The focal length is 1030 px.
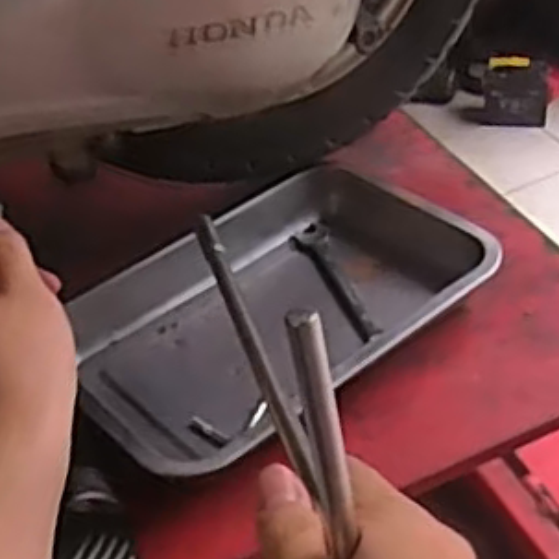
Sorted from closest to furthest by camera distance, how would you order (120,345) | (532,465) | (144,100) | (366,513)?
(366,513), (144,100), (120,345), (532,465)

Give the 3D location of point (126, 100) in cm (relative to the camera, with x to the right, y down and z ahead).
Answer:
(-8.5, -10.0, 57.9)

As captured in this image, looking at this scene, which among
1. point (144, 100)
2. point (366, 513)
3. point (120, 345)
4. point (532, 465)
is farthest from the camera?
point (532, 465)

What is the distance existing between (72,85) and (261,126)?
26.6 cm

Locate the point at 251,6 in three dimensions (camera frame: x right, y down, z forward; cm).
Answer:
(-1.5, -15.0, 56.6)

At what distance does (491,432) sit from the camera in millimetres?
671

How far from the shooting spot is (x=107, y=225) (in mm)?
952

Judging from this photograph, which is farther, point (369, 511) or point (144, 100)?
point (144, 100)

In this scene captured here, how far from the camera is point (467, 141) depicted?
195.0cm

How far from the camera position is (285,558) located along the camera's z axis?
0.337m

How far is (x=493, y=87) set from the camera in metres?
1.938

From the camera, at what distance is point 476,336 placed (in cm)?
74.5

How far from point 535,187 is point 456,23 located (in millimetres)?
1019

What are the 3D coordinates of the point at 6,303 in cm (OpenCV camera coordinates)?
(-13.1, 1.2, 50.2)

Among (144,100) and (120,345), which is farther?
(120,345)

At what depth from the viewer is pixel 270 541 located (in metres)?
0.343

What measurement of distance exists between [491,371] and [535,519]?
351 mm

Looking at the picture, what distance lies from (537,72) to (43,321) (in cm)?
157.3

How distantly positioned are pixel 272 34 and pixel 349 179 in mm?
278

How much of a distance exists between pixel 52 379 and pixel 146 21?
19.9cm

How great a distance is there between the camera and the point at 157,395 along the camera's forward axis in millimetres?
787

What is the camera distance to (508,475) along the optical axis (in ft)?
3.390
